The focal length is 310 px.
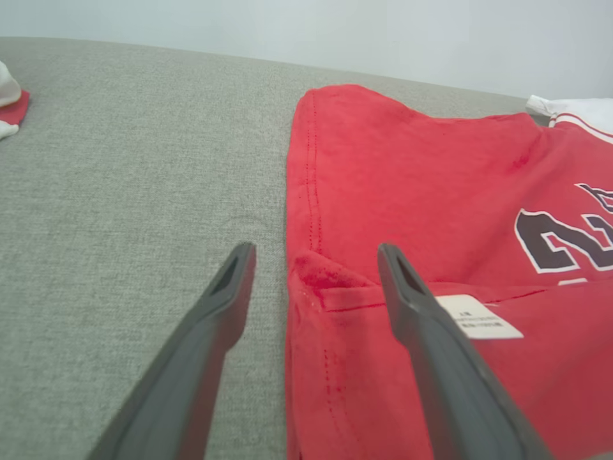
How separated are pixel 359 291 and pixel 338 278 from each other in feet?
0.036

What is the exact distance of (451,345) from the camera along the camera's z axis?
0.231ft

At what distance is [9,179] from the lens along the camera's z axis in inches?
6.14

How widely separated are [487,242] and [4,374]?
0.230 meters

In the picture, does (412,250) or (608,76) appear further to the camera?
(608,76)

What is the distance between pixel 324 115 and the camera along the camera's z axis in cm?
22.0

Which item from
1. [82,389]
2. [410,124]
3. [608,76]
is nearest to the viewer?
[82,389]

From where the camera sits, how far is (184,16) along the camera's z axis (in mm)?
442

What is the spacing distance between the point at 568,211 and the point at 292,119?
0.672 ft

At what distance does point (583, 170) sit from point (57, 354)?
35.4 cm

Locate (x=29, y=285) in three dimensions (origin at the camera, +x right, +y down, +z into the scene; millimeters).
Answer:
(-115, 23, 124)

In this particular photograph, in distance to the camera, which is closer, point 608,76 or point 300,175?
point 300,175

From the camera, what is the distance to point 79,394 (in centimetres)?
10.5

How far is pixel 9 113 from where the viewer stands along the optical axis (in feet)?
0.601

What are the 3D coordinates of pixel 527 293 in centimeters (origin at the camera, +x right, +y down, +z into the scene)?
(11.4, 3.3, 15.5)

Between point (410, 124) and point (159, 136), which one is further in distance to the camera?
point (410, 124)

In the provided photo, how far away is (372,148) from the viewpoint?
210 millimetres

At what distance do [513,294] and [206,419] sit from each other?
15.5 cm

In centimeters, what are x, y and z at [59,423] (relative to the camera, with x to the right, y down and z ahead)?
(-8.5, 6.6, 9.9)

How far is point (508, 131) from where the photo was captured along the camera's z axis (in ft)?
0.830

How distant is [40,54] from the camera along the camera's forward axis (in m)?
0.258

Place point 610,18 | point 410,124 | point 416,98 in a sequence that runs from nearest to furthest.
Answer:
point 410,124 → point 416,98 → point 610,18

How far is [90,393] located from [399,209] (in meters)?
0.170
